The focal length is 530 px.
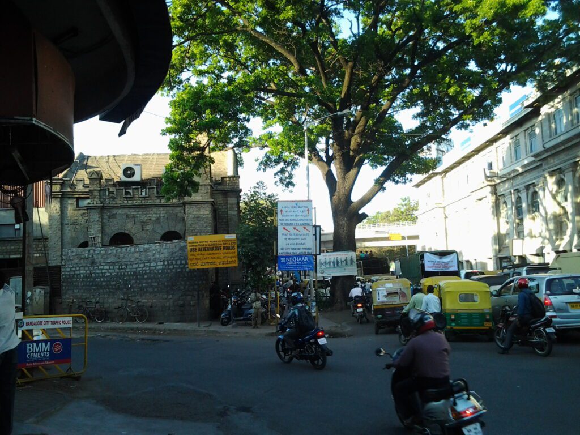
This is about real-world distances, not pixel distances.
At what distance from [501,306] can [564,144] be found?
23.2 meters

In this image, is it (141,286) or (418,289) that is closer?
(418,289)

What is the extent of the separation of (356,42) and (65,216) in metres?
19.6

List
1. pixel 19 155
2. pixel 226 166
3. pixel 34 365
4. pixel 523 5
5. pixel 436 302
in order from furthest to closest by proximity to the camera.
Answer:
pixel 226 166 → pixel 523 5 → pixel 436 302 → pixel 34 365 → pixel 19 155

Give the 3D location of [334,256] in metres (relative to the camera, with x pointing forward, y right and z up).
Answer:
(26.03, 2.18, -1.90)

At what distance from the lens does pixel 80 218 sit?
30.9 meters

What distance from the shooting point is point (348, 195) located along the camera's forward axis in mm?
25438

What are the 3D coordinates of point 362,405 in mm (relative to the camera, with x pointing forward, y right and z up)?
(7496, 1018, -2654)

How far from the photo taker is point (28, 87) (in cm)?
540

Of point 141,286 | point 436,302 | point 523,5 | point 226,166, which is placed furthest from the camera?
point 226,166

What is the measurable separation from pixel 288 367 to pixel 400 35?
51.7 feet

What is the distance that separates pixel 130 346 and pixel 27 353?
20.3ft

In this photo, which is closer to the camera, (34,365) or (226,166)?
(34,365)

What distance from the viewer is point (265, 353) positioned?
13438 millimetres

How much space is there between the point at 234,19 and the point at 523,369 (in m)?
17.3

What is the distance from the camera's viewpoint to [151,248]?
23.1 m

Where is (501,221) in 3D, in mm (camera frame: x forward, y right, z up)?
(48250, 19190, -385)

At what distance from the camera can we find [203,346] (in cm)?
1491

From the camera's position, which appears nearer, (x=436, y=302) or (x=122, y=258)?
(x=436, y=302)

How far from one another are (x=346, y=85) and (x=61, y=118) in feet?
60.6

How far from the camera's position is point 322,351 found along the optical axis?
10781mm

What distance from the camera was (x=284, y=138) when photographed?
930 inches

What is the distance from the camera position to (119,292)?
23047 mm
